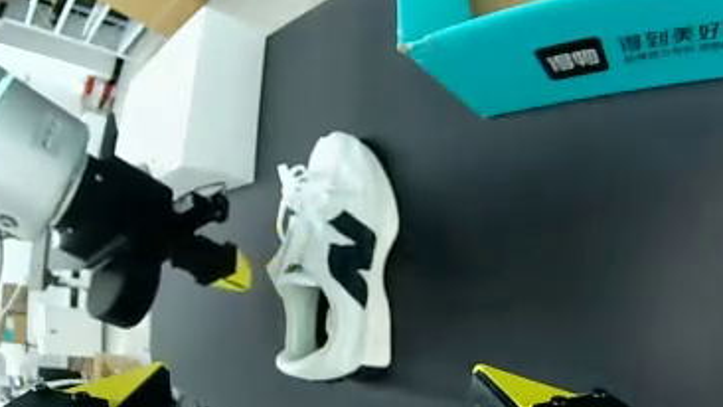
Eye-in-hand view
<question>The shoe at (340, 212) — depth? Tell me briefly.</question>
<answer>Close to 45.8 cm.</answer>
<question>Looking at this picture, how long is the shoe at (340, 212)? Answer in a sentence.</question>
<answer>I make the shoe at (340, 212) about 28.5 cm.</answer>
